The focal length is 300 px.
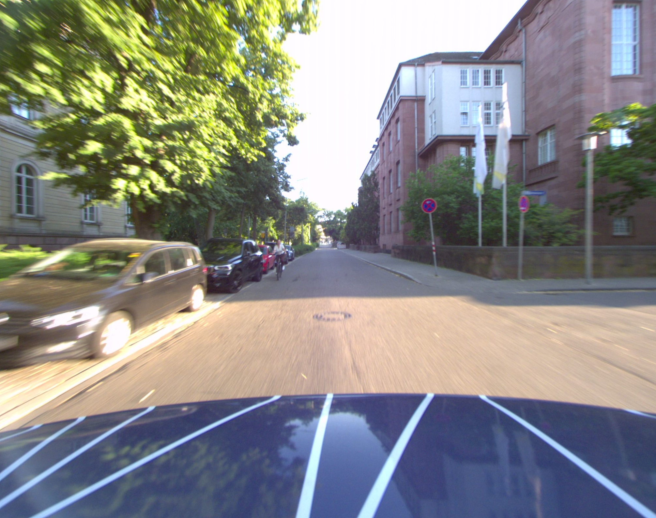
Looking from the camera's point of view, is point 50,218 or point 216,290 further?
point 50,218

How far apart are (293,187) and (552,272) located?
20.3m

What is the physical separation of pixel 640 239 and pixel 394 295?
63.0 ft

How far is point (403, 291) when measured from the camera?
9921mm

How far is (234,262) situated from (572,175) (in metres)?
20.8

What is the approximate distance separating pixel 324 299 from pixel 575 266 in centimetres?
955

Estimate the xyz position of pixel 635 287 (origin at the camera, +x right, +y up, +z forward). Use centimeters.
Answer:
(1022, -92, 981)

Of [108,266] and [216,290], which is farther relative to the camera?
[216,290]

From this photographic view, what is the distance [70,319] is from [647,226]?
2685 centimetres

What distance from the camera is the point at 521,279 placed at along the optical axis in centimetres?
1074

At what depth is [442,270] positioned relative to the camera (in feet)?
48.9

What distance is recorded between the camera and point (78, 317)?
3873 millimetres

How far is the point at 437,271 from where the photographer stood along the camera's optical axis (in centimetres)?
1466

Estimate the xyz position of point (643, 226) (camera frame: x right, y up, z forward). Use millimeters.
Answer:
(19256, 2033, 17846)

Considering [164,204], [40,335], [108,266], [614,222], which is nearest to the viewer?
[40,335]

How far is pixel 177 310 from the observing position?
6.14m

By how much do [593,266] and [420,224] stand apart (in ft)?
32.2

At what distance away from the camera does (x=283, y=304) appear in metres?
8.22

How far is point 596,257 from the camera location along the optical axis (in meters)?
10.9

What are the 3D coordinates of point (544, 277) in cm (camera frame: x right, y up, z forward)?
(793, -64, 1084)

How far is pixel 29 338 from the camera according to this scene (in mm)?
3482

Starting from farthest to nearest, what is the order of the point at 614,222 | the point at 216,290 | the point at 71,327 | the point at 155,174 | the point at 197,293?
the point at 614,222 → the point at 155,174 → the point at 216,290 → the point at 197,293 → the point at 71,327

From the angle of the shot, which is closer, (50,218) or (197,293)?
(197,293)
